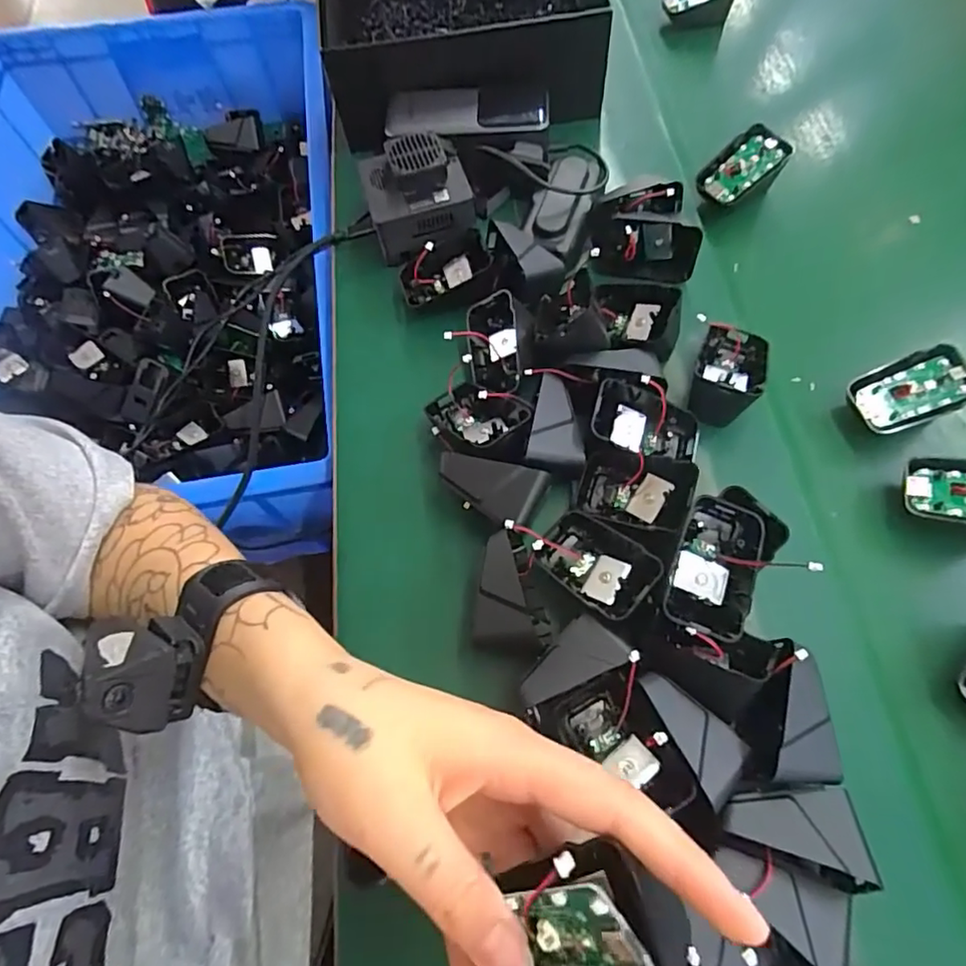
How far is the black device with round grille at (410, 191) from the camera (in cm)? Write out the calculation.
Edges: (394, 137), (439, 240)
Real size: about 8.6 cm
Size in pixels = sqrt((439 - 394)^2 + (240 - 137)^2) = 112 px
Focal length: about 580 px
Depth = focal length * real size / size in pixels = 580 * 8.6 / 112 = 44.5 cm
